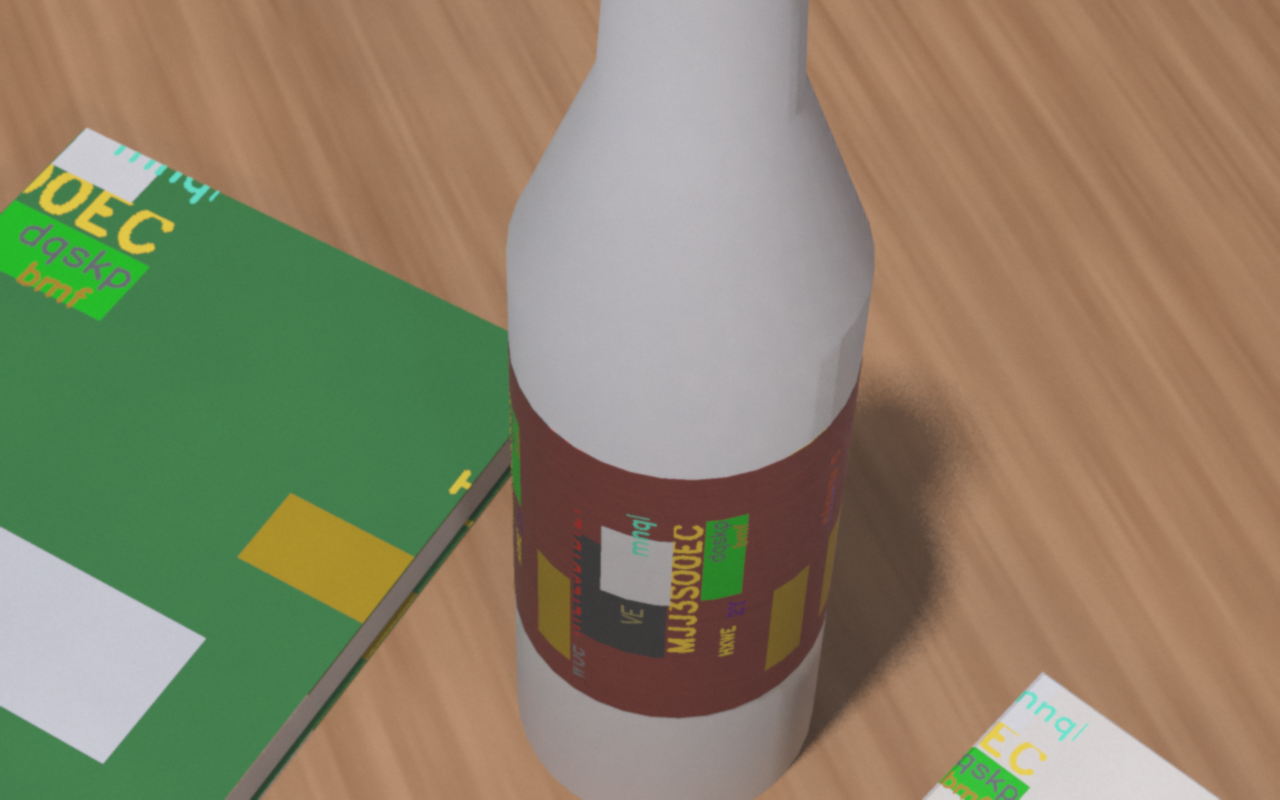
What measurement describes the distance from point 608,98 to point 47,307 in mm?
225

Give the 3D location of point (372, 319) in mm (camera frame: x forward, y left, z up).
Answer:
(589, 58, 18)

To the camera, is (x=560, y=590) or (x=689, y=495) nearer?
(x=689, y=495)

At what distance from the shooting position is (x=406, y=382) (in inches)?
22.76

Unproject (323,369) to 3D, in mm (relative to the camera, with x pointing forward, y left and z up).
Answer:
(580, 68, 7)

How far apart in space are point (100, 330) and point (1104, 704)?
227 mm

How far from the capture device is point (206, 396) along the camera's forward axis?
1.886 ft

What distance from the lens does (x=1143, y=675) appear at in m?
0.555

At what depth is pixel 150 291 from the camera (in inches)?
23.31

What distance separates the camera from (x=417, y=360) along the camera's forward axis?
582 millimetres

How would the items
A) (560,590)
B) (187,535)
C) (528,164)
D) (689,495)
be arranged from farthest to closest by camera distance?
(528,164)
(187,535)
(560,590)
(689,495)

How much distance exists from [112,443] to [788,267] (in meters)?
0.204

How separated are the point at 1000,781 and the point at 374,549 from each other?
0.149 metres

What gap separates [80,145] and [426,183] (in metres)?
0.080

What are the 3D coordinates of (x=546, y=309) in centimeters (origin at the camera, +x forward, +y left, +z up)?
(42.7, 1.5, 1.4)

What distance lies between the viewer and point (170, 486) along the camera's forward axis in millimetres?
560

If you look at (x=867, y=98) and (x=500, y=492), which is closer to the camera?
(x=500, y=492)

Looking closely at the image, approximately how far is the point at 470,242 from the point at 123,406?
0.094 meters

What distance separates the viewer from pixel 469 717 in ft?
1.789

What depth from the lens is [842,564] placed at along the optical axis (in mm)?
570

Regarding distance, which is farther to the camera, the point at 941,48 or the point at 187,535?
the point at 941,48

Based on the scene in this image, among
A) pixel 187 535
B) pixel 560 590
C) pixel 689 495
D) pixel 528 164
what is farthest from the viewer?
pixel 528 164

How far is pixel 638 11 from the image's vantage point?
383mm
